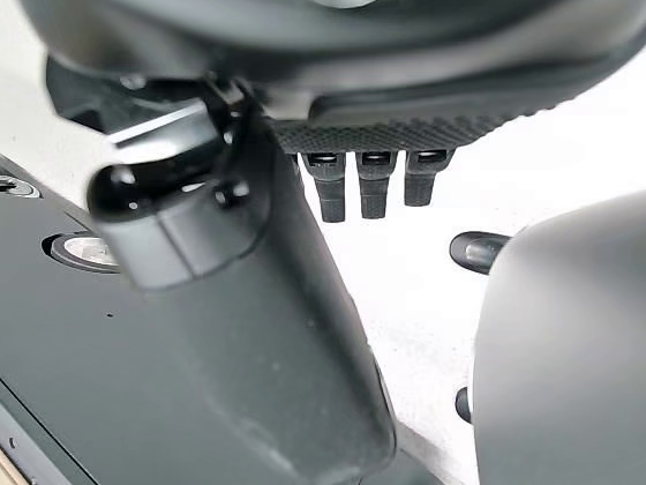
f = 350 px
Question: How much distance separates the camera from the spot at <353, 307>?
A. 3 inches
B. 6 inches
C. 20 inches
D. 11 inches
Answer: A. 3 inches

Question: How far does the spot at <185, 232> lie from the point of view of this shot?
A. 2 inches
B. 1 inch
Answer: A. 2 inches

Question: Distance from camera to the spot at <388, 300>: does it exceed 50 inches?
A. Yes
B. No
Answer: B. No

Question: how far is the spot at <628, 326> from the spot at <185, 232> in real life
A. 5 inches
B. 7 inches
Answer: A. 5 inches

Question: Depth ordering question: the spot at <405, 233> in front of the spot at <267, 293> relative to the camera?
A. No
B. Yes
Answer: A. No

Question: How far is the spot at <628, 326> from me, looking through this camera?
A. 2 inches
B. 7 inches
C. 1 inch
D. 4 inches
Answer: D. 4 inches

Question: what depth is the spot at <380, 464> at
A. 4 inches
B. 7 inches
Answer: A. 4 inches

